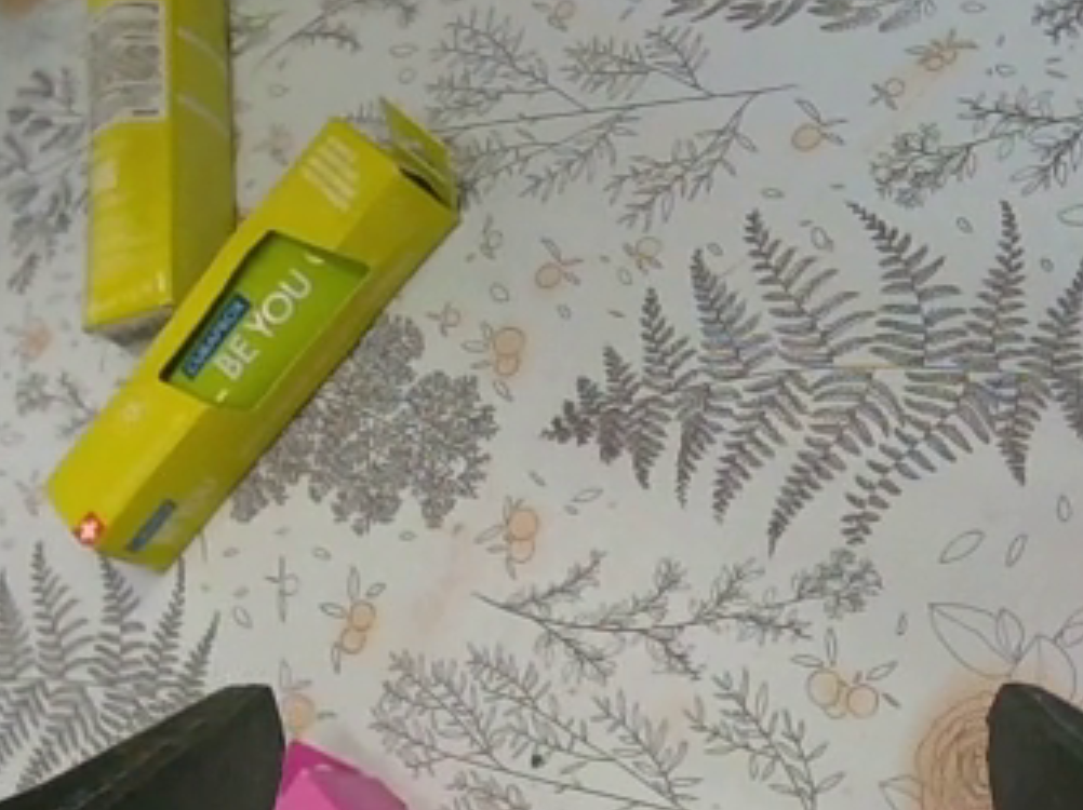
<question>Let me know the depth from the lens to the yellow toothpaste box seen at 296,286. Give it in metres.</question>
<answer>Approx. 0.41 m.</answer>
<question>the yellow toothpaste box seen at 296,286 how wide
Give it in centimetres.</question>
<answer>Approx. 5 cm.</answer>
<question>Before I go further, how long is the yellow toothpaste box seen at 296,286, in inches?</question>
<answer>Approx. 7 in.</answer>
